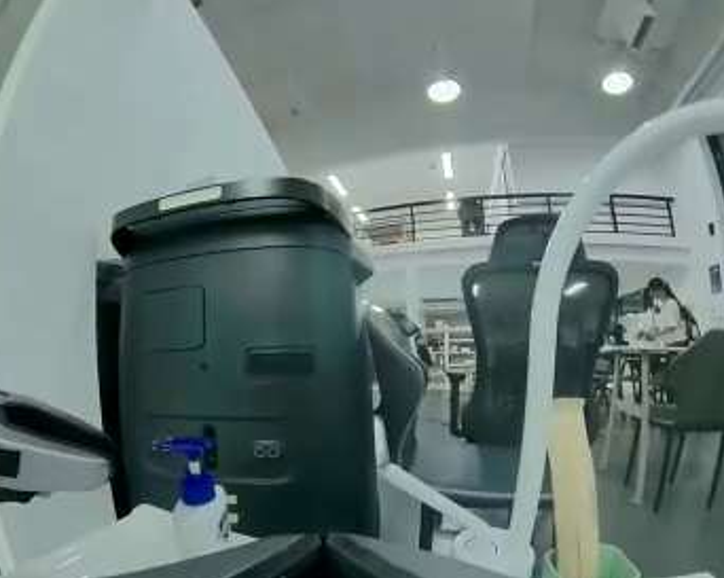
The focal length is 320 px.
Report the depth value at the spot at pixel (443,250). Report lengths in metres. It's roughly 5.770 m from the lens.
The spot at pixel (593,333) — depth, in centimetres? Roughly 94.5 cm from the viewpoint.
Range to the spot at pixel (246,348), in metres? Approximately 0.538 m.
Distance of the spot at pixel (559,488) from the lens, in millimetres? It's about 185 mm away.
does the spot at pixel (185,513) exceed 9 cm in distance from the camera yep
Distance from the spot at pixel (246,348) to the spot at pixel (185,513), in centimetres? My estimate is 35.5 cm.
